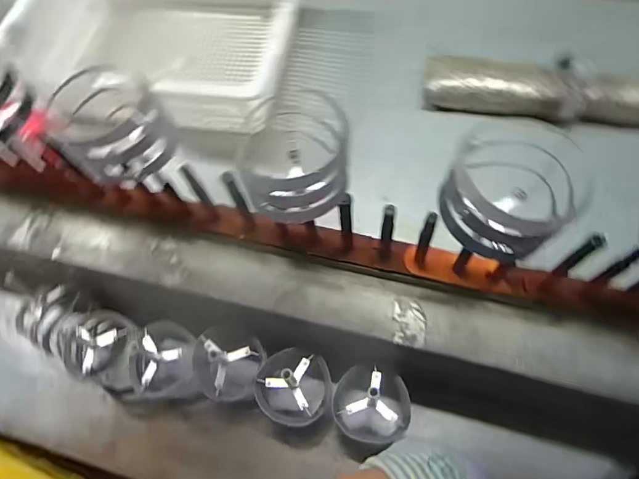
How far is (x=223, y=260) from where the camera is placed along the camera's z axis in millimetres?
680

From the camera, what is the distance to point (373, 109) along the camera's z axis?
2.621 feet

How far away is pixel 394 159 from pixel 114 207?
46.5 cm

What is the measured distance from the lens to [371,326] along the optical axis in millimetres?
604

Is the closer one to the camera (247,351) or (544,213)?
(544,213)

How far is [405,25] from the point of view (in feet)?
2.83

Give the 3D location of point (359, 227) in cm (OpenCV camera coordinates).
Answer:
(6.3, -1.9, 69.8)

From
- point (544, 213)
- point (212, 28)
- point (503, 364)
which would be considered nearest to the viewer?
point (544, 213)

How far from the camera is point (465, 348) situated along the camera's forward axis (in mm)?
580

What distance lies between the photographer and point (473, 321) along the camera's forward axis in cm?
60.4

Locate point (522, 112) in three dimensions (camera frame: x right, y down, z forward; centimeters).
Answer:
(32.8, -20.6, 71.3)

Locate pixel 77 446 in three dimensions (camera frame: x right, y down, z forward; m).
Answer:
(-0.414, 0.355, 0.754)

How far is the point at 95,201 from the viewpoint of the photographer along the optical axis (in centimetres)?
72.4

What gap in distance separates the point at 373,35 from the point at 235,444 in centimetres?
78.9

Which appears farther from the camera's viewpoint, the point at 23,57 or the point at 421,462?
the point at 23,57

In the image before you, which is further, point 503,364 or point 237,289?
point 237,289

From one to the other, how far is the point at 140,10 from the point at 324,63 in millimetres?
365

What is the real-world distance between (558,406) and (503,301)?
1.194 ft

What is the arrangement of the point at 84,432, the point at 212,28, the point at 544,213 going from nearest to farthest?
1. the point at 544,213
2. the point at 84,432
3. the point at 212,28

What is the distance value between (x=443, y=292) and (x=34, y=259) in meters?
0.65

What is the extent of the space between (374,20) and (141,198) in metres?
0.57

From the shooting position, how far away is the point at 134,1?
0.84 m

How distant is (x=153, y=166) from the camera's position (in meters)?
0.51
